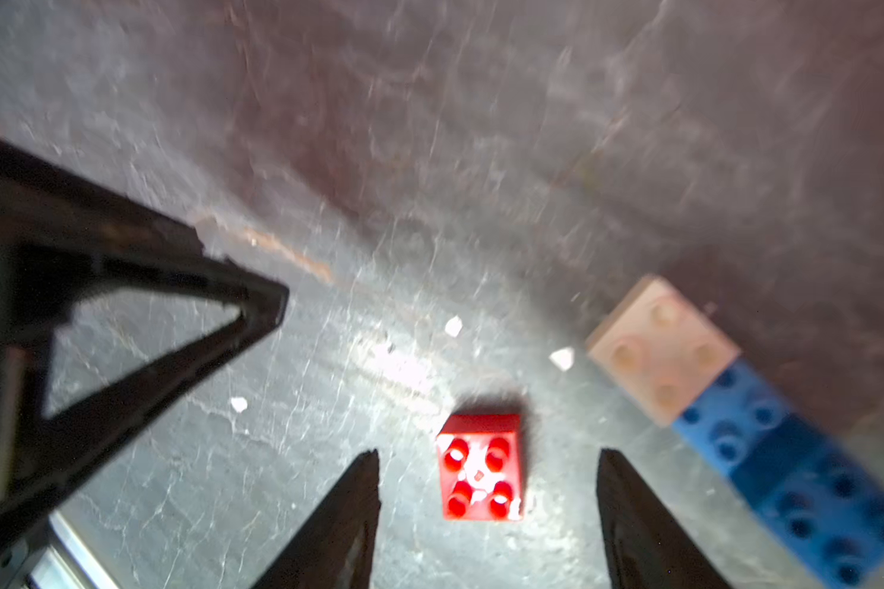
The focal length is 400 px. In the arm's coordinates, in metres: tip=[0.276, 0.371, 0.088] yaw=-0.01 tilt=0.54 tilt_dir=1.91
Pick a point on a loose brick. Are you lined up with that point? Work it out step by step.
Loose brick: at (480, 465)
Where the gripper would land: (521, 385)
Error right in the picture ≈ -0.013 m
Error up in the picture ≈ -0.024 m
Picture right, in the arm's axes = (cos(yaw), sin(yaw)) = (cos(-0.01), sin(-0.01)) = (1.000, -0.010)
Picture up, in the arm's axes = (-sin(yaw), cos(yaw)) = (0.010, 1.000)
Move = error right · picture right + error up · picture up = -0.013 · (1.000, -0.010) + (-0.024) · (0.010, 1.000) = (-0.013, -0.024) m
Goal = tip + move = (0.276, 0.371) + (-0.013, -0.024) = (0.263, 0.347) m
Length of the move = √((-0.013)² + (-0.024)²) = 0.027 m
Lined up (within 0.02 m)? 0.027 ≥ 0.02, so no
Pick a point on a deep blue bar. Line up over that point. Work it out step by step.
Deep blue bar: at (795, 469)
Where the gripper would land: (521, 385)
Error right in the picture ≈ 0.086 m
Error up in the picture ≈ -0.008 m
Picture right, in the arm's axes = (cos(yaw), sin(yaw)) = (cos(-0.01), sin(-0.01)) = (1.000, -0.010)
Picture up, in the arm's axes = (-sin(yaw), cos(yaw)) = (0.010, 1.000)
Move = error right · picture right + error up · picture up = 0.086 · (1.000, -0.010) + (-0.008) · (0.010, 1.000) = (0.086, -0.009) m
Goal = tip + move = (0.276, 0.371) + (0.086, -0.009) = (0.362, 0.362) m
Length of the move = √(0.086² + (-0.009)²) = 0.086 m
Lined up to begin with (within 0.02 m)? 0.086 ≥ 0.02, so no
